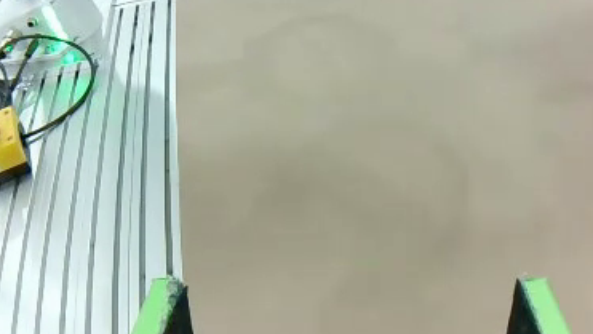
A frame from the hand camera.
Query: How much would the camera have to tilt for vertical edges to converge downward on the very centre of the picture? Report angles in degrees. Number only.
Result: 44
